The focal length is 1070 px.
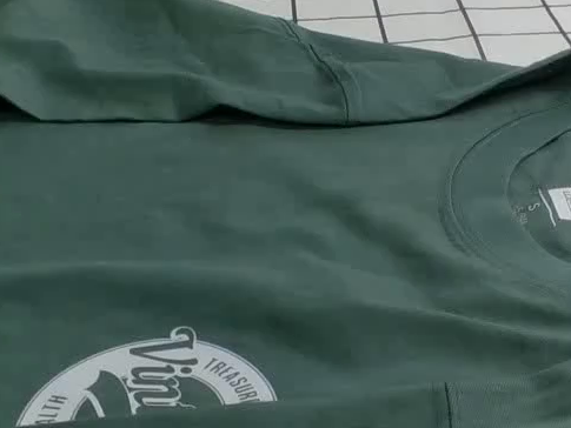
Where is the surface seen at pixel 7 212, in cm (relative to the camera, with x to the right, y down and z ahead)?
(-11.6, -0.1, 44.9)

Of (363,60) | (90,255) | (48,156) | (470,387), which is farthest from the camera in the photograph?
(363,60)

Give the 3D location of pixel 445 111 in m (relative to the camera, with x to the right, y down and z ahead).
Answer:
(0.076, -0.049, 0.505)

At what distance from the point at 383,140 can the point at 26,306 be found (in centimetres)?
18.1

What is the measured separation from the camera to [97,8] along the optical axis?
1.997 feet

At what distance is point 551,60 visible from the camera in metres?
0.506

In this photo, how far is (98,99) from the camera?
538mm

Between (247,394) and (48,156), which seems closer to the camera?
(247,394)

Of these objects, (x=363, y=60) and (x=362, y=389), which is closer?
(x=362, y=389)

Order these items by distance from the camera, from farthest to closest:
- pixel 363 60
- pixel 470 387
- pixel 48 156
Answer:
pixel 363 60, pixel 48 156, pixel 470 387

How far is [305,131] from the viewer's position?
19.59 inches

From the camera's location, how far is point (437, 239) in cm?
41.2

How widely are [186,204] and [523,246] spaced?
5.51 inches

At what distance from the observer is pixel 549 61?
0.507m

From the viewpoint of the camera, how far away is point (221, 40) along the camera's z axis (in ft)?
1.893

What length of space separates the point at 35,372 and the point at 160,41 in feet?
0.887

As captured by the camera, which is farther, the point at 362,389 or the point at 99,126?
the point at 99,126

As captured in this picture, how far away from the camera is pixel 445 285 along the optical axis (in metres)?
0.387

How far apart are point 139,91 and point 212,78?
3.7 cm

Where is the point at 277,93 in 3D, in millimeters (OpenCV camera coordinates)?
(-4, -60, 532)

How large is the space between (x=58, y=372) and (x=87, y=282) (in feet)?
0.165

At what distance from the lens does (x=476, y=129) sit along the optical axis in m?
0.489

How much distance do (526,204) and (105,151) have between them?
193 mm
